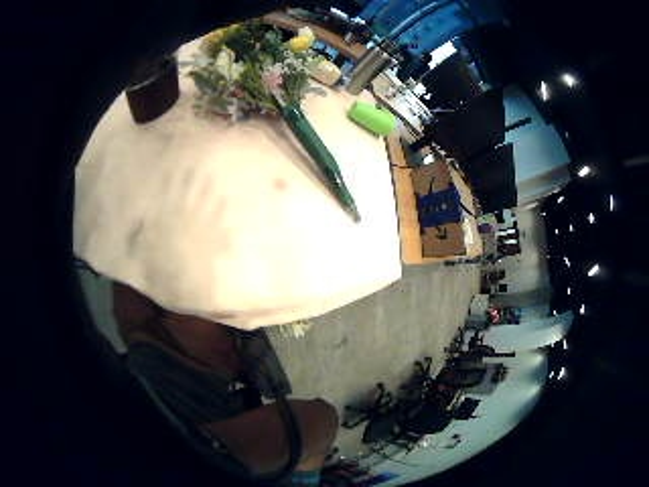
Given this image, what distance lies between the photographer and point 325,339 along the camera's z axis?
998 mm

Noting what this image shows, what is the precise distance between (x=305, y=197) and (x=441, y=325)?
284.2cm

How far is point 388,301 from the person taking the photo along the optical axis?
131.2 cm

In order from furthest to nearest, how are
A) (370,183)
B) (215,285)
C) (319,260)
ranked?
(370,183)
(319,260)
(215,285)

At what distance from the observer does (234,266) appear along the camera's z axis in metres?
0.19

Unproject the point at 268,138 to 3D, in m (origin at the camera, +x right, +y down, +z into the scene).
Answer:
(-0.109, -0.154, 0.260)

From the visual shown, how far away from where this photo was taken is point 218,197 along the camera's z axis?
19.7cm

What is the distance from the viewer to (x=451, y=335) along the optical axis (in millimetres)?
1930

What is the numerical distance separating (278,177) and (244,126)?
0.12m

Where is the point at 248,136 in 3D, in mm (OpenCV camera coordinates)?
(-141, -151, 239)

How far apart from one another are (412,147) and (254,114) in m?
0.65

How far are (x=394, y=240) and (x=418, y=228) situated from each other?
209mm

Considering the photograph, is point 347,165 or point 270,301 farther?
point 347,165

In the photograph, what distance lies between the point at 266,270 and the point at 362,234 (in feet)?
0.67

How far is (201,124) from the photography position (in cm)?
19.7

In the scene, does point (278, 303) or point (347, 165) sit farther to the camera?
point (347, 165)

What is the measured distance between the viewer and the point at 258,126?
0.831 ft

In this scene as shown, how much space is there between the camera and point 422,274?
5.308ft

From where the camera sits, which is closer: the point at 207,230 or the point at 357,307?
the point at 207,230

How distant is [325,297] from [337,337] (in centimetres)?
109.8

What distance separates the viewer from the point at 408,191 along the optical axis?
529 mm

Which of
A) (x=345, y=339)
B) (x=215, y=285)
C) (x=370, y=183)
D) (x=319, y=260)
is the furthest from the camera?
(x=345, y=339)

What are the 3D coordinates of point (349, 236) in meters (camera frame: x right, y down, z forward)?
(0.045, 0.029, 0.311)
